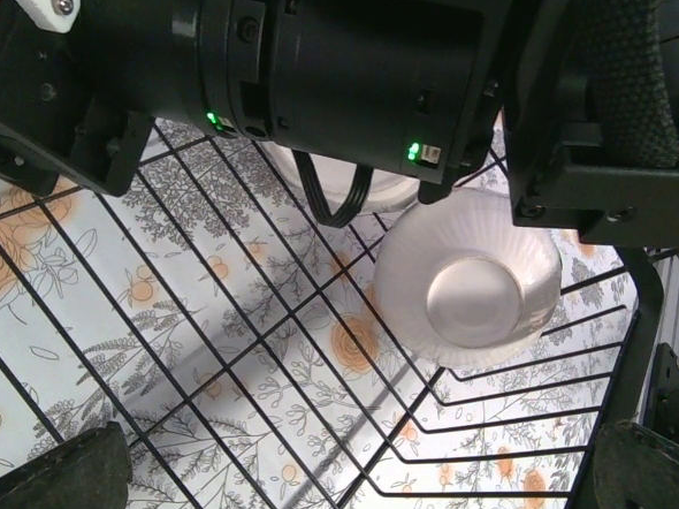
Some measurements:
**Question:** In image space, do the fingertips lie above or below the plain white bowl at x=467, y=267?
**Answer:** In the image, the fingertips are below the plain white bowl at x=467, y=267.

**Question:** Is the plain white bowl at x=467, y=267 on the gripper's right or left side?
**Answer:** Pretty sure it's right.

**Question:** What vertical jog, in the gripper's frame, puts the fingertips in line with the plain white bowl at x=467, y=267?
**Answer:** You'd move 0.042m down.

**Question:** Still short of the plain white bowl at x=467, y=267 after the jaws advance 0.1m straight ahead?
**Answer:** Yes.

